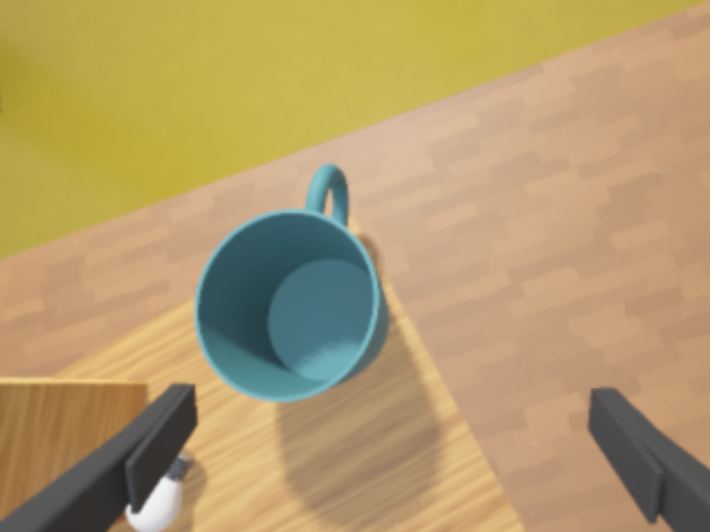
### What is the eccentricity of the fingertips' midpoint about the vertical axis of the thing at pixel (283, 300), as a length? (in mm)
75mm

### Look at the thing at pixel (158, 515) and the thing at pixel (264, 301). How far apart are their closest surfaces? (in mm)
65mm

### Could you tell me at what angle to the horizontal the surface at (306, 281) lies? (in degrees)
1 degree

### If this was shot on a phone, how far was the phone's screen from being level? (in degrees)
18 degrees

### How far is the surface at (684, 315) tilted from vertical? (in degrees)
90 degrees

